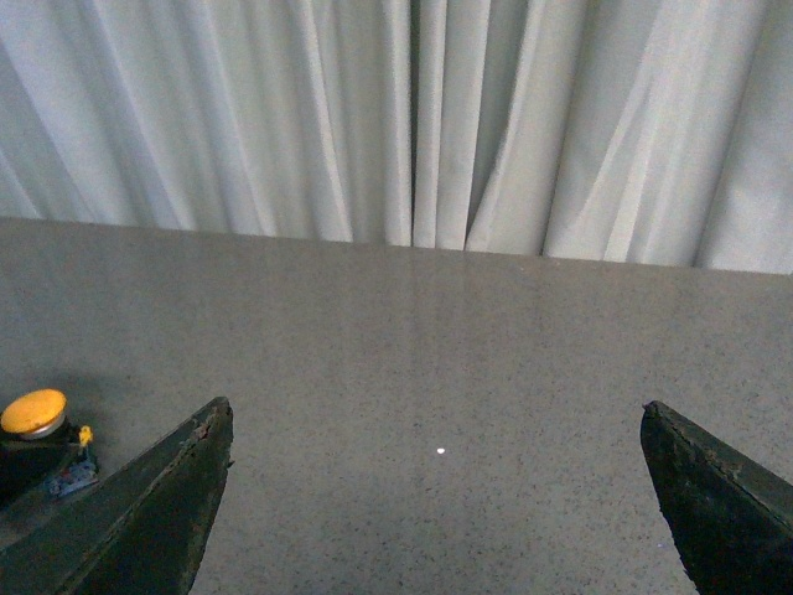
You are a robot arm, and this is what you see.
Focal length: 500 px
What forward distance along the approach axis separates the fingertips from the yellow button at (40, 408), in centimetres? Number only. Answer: 17.8
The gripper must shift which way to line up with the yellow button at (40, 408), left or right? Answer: left
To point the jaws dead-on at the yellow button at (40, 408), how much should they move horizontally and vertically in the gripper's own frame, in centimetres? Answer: left 25.4 and down 16.1
